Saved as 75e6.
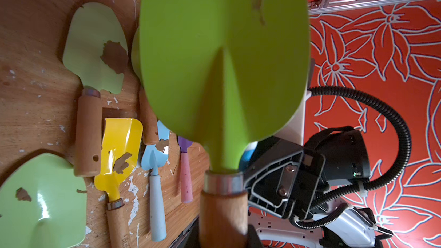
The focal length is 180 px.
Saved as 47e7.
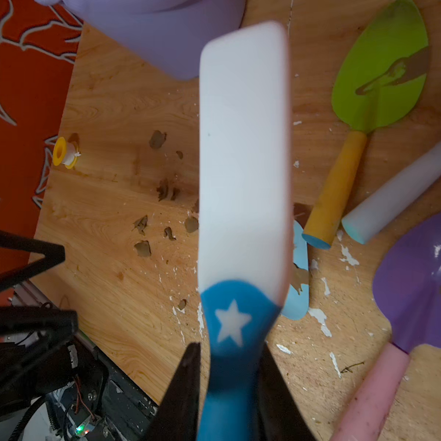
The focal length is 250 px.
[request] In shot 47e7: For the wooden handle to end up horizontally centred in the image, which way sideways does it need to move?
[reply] Left.
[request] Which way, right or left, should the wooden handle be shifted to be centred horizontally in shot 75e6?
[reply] Right.
